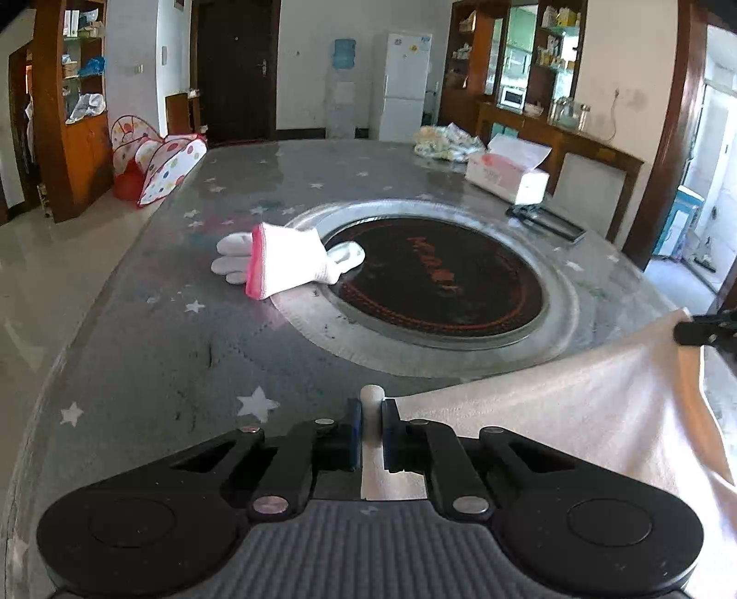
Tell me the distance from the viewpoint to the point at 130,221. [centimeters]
186.6 centimeters

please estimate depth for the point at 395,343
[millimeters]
240 millimeters

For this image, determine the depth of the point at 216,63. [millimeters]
2819 millimeters

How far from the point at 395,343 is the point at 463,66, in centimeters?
427.4 centimeters

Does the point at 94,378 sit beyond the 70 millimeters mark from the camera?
yes

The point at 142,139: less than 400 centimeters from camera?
yes

